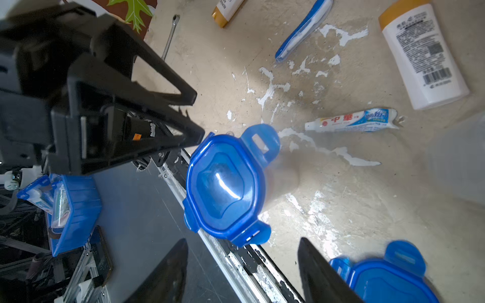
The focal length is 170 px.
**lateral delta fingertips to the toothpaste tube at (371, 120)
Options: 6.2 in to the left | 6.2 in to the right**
6.2 in to the right

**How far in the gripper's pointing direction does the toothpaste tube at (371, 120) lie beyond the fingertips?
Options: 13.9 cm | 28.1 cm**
13.9 cm

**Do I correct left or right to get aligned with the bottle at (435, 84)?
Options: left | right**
right

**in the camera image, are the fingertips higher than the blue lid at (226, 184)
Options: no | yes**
no

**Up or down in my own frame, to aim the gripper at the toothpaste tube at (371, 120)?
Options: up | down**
up

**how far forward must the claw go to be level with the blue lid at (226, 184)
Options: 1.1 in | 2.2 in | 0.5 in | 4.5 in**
2.2 in

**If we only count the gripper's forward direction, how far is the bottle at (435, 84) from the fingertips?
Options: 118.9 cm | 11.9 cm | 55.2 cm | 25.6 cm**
11.9 cm

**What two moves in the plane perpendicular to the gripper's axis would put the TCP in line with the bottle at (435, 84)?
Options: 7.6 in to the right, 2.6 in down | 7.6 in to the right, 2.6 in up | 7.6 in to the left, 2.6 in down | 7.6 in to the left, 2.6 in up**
7.6 in to the right, 2.6 in up

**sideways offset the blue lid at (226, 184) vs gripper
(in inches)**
0.5 in to the left

